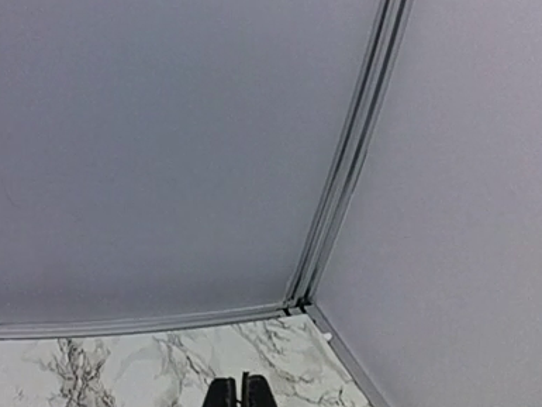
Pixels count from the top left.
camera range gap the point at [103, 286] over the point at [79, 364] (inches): 3.7
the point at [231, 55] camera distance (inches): 21.4
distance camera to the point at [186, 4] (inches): 19.2
